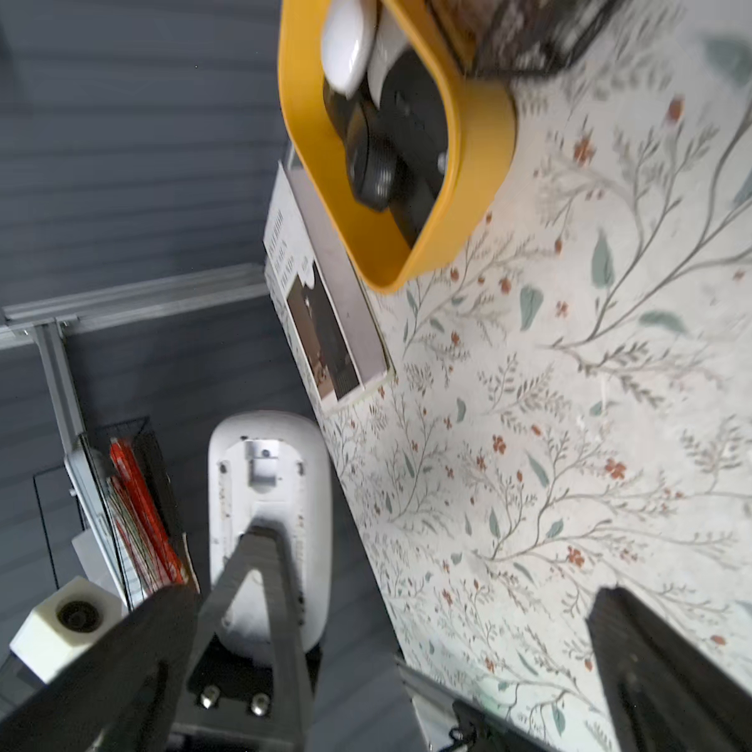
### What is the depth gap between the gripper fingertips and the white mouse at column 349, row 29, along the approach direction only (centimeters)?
30.1 centimeters

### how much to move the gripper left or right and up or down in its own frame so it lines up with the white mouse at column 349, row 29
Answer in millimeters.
Left: 35 millimeters and up: 154 millimeters

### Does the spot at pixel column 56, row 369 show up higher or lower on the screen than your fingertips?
Higher

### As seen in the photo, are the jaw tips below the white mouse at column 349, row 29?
Yes

